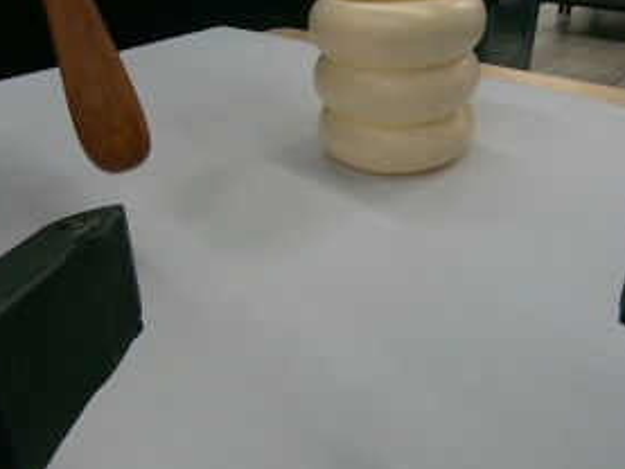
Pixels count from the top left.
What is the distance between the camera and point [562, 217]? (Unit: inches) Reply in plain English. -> Looks like 9.9 inches.
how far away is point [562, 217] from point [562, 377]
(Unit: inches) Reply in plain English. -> About 4.3 inches apart.
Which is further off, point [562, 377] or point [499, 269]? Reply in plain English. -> Point [499, 269] is farther.
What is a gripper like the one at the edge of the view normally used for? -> It is used for grasping and holding objects.
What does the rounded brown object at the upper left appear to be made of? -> Wood
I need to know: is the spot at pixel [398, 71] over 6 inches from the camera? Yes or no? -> Yes
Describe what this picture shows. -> A cream-coloured object with stacked rounded rings stands on a pale tabletop, with the rounded end of a brown handle at the upper left and dark gripper parts at the edges.
